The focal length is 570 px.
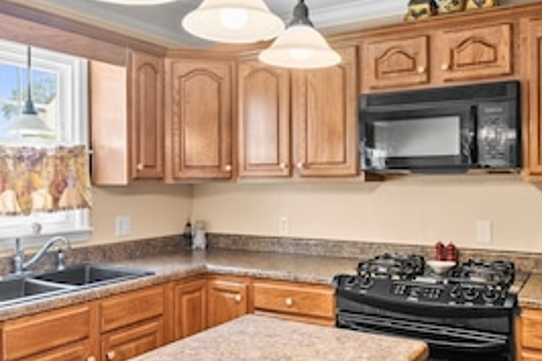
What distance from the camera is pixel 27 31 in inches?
109

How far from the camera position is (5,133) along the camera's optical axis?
2942 mm

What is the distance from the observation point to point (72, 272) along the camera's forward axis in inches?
123

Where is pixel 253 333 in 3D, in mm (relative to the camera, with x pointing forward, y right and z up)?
(1601, -48, -436)

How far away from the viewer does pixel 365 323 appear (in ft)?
8.79

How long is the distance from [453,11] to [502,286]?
1.41 meters

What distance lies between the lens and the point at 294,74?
3.33 m

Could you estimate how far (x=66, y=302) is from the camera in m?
2.44

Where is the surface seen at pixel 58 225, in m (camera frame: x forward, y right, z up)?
(3.21, -1.19, -0.26)

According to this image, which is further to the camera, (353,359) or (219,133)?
(219,133)

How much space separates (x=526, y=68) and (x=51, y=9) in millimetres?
2345

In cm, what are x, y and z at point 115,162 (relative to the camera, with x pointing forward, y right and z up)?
(330, -90, 10)

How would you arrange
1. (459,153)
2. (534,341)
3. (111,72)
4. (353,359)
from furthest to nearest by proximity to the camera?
(111,72) → (459,153) → (534,341) → (353,359)

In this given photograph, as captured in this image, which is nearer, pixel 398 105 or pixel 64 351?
pixel 64 351

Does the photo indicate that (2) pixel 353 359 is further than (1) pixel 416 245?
No

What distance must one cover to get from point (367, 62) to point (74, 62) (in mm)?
1686

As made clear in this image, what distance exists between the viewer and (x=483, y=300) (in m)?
2.40

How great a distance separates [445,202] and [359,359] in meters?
2.00

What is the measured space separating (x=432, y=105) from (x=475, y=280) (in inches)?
34.6

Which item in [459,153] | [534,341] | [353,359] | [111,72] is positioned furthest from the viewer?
[111,72]

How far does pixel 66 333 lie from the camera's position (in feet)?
7.99

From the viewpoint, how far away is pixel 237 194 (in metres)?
3.93

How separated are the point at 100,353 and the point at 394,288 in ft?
4.58
